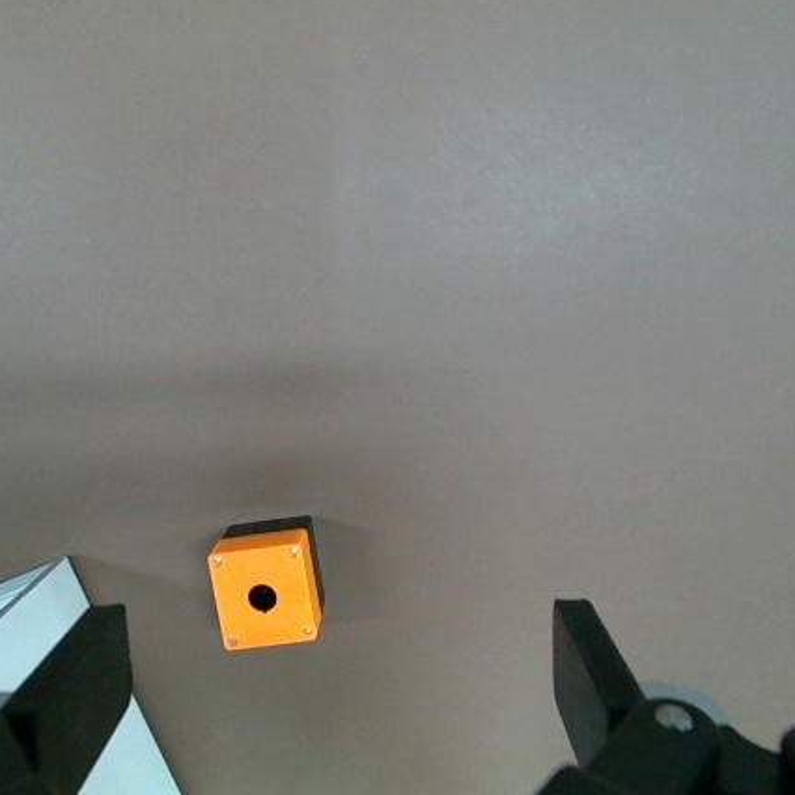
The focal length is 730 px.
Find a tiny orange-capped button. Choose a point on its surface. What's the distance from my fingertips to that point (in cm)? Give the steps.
Where the fingertips would meet: at (341, 612), depth ~ 16.4 cm
Tiny orange-capped button: at (265, 579), depth ~ 54.5 cm
Ahead = object depth - fingertip depth = 54.5 - 16.4 = 38.1 cm
Right of the fingertips ~ -8.2 cm
Down from the fingertips ~ 11.4 cm
Straight-line distance = sqrt(ahead**2 + right**2 + down**2) = sqrt(38.1**2 + (-8.2)**2 + 11.4**2) = 40.6 cm
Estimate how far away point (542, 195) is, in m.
0.565
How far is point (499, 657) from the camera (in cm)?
61.3
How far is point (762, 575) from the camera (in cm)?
59.6
